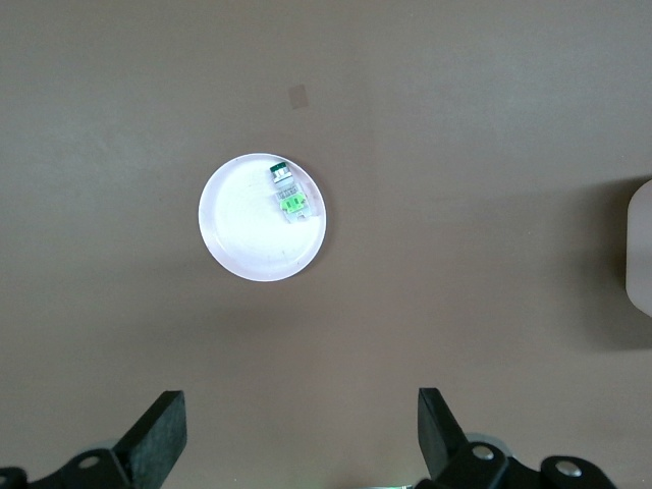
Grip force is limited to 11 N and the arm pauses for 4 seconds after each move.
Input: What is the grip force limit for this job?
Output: The grip force limit is 11 N.
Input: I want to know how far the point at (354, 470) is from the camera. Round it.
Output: about 0.66m
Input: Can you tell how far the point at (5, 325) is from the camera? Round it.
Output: about 0.65m
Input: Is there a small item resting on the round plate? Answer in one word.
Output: Yes
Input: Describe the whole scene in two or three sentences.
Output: A round, pale plate sits on a plain greyish-brown surface, with a small clear container that has a dark green top and a bright green label lying on it. Part of a pale object with rounded corners shows at the right edge. Two black gripper fingers reach in from the bottom of the view.
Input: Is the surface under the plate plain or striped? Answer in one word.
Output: Plain
